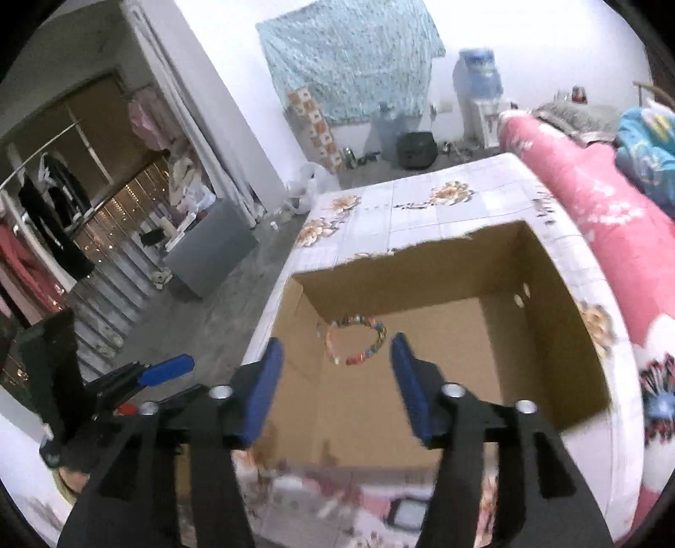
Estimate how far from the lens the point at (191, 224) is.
around 1.418 metres
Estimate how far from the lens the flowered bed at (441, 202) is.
around 0.500 metres
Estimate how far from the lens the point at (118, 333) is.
around 1.714 metres
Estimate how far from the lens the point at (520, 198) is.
around 0.397 metres
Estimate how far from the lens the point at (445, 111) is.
around 1.553 metres
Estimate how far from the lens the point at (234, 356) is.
around 1.112 metres
